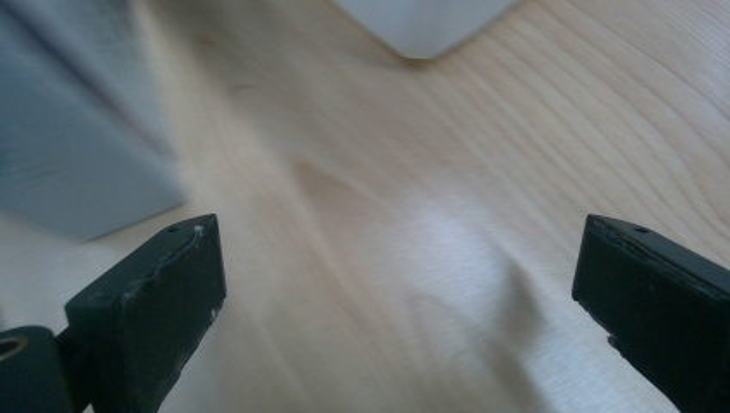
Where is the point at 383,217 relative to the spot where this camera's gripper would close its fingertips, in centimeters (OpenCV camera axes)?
(-0.3, -0.3, 0.8)

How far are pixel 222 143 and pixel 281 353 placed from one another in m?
0.073

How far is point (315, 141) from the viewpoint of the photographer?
130 mm

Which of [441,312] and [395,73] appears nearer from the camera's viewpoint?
[441,312]

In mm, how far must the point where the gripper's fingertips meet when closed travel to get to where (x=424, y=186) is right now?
21

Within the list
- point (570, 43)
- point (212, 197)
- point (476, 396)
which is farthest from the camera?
point (570, 43)

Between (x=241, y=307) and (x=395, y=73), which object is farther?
(x=395, y=73)

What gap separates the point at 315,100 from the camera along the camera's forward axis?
0.137 metres

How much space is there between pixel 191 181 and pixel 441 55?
0.102 metres

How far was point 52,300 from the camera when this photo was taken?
0.112 meters

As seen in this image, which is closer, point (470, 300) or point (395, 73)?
point (470, 300)

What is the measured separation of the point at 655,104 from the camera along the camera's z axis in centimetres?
13.6

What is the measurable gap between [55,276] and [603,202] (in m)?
0.175

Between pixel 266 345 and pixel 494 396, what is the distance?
65mm

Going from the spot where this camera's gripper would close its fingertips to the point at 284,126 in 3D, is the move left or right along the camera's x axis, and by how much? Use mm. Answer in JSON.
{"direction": "left", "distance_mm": 37}

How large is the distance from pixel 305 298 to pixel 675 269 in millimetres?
87

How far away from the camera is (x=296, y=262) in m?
0.115

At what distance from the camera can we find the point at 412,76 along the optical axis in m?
0.140

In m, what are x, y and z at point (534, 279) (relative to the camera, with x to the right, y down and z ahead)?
(0.052, 0.022, 0.113)

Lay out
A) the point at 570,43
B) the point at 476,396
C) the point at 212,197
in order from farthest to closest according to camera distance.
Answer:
the point at 570,43
the point at 212,197
the point at 476,396

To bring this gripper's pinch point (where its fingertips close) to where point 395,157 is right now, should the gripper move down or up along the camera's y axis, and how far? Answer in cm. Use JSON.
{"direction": "up", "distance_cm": 2.3}

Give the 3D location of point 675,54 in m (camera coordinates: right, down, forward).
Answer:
(0.120, -0.059, 0.144)

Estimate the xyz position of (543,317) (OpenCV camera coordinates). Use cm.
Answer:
(5.2, 3.3, 10.9)

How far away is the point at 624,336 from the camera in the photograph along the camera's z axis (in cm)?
7.3

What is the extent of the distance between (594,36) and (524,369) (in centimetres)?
12.9

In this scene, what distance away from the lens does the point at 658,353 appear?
6.6cm

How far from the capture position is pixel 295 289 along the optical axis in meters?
0.113
